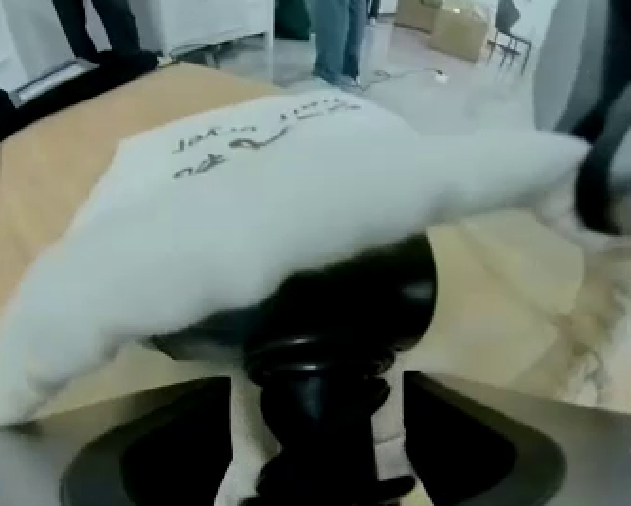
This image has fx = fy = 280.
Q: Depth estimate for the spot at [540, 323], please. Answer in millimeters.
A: approx. 160 mm
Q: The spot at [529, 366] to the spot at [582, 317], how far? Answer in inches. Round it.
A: approx. 3 in
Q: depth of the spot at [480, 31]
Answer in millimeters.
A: approx. 2215 mm
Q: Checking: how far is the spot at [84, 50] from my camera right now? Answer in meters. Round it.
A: approx. 1.04 m
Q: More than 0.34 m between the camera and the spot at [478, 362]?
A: no
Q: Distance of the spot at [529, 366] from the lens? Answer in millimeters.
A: approx. 142 mm
